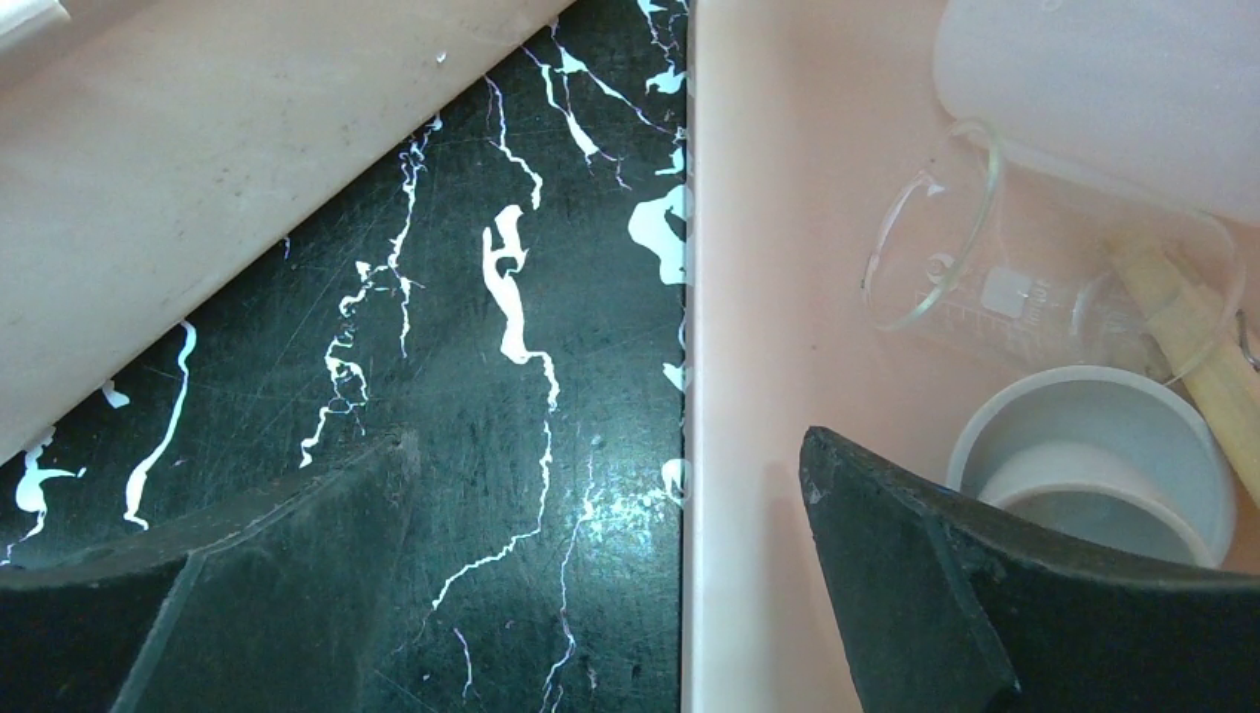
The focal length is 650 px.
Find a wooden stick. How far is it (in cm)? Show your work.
Position in the image: (1196, 342)
Endpoints: (1179, 378), (1238, 345)
Span in the image = √((1238 − 1179)² + (378 − 345)²) = 68 px
Physical span ≈ 1.8 cm
Distance = focal length × physical span / span in the image = 650 × 1.8 / 68 = 17.2 cm
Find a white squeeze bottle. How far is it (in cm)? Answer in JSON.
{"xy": [1101, 75], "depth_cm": 20.5}
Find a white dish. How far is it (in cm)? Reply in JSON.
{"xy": [1092, 455], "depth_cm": 15.5}
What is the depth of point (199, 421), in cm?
17.2
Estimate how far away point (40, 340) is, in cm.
13.9
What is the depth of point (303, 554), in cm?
9.7
